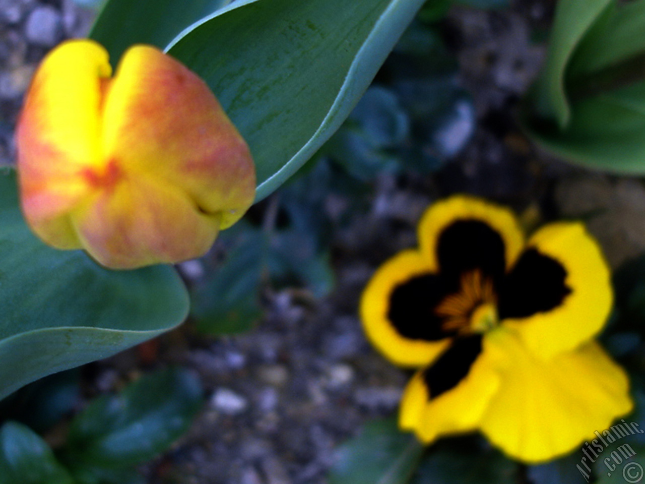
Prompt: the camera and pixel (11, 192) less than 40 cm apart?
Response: yes

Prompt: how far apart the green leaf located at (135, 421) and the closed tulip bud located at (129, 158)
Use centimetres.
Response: 11.4 cm

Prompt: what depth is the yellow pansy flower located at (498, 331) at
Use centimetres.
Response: 24.1 cm

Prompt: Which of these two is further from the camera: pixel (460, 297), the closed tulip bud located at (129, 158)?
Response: pixel (460, 297)

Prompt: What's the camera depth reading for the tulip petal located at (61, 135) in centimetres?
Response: 14.1 cm

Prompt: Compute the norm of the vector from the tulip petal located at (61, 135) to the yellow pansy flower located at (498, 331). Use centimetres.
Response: 13.9 cm

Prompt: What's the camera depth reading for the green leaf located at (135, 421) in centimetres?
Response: 23.6 cm

